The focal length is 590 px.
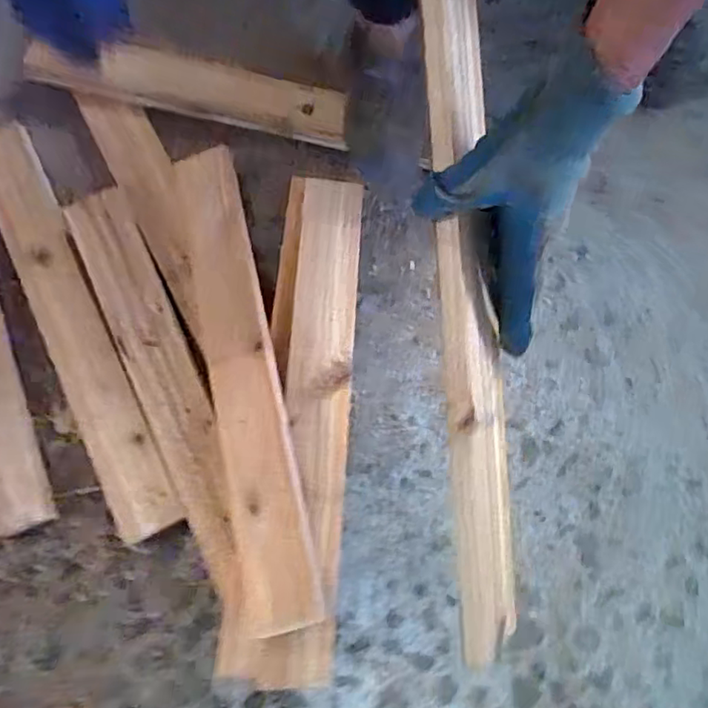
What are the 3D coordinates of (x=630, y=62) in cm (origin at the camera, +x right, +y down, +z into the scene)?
(14.1, -14.8, 28.6)

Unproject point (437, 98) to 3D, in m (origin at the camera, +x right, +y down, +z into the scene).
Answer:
(0.054, -0.158, 0.366)

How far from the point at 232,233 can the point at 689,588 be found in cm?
58.3

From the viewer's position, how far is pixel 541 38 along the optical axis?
0.69 m

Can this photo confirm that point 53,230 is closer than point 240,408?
No

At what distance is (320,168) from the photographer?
68.4 cm

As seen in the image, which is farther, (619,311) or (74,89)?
(74,89)

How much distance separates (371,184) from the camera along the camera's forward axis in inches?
25.80

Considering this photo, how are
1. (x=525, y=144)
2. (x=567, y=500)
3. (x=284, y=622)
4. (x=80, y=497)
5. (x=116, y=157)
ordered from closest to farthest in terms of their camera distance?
(x=525, y=144), (x=284, y=622), (x=567, y=500), (x=80, y=497), (x=116, y=157)

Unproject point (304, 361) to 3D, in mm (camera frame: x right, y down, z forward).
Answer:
(-45, 8, 601)

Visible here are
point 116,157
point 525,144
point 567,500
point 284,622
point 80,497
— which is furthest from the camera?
point 116,157

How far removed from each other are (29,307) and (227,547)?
351 millimetres

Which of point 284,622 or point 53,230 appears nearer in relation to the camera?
point 284,622

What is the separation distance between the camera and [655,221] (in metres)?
0.62

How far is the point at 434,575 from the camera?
575mm

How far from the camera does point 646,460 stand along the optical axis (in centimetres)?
56.0

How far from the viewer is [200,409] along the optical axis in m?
0.63

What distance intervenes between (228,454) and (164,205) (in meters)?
0.29

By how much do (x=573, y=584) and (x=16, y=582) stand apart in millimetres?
556

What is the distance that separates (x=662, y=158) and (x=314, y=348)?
1.452ft

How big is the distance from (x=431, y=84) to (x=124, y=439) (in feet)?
1.52

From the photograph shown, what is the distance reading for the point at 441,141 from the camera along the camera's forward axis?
0.37 m

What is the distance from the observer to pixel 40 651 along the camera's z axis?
61.9 cm
